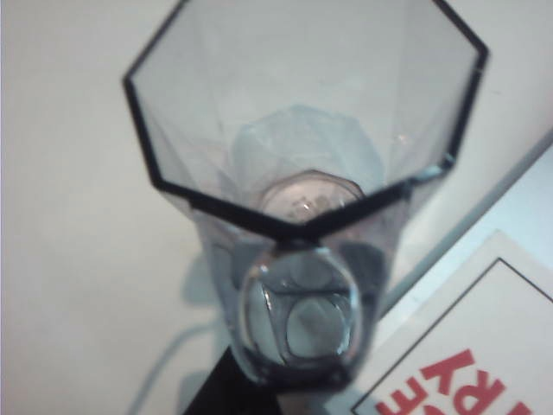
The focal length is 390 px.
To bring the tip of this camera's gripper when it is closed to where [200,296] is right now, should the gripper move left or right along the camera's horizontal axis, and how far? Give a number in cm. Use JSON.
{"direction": "left", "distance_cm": 2.7}

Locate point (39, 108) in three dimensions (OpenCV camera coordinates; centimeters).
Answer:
(-14.5, -5.9, 23.7)

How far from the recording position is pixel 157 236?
0.192 m

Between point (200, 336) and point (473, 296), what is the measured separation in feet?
0.361

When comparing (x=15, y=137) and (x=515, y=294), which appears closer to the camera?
(x=515, y=294)

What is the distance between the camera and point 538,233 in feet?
0.486

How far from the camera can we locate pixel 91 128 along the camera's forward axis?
0.226 meters

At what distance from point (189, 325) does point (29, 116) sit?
0.543 ft

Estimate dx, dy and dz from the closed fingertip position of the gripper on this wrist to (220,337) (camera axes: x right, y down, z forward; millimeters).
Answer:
(-17, 19, 72)

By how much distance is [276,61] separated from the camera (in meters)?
0.228

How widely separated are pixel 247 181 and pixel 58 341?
112 mm

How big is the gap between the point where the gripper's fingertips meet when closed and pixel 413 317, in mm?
73

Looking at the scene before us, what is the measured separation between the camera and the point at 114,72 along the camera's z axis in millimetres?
242

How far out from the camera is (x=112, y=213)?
200mm

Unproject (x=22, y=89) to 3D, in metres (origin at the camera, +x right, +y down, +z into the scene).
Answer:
(-0.161, -0.073, 0.246)

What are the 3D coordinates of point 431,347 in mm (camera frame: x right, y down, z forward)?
(52, 49, 137)

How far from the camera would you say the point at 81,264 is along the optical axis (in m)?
0.190

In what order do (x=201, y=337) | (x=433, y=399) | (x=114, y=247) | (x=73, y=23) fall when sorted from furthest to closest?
(x=73, y=23), (x=114, y=247), (x=201, y=337), (x=433, y=399)

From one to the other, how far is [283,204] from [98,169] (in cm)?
10.6

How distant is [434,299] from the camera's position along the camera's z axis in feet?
0.470

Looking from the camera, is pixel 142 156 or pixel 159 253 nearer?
pixel 159 253

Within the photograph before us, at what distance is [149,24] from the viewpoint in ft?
0.838

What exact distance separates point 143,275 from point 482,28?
222 millimetres

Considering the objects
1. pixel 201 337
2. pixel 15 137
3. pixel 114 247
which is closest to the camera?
pixel 201 337

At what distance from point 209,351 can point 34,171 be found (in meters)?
0.142

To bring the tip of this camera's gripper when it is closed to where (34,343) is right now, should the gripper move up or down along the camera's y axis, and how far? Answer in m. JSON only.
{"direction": "down", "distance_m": 0.025}

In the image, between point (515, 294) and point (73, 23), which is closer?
point (515, 294)
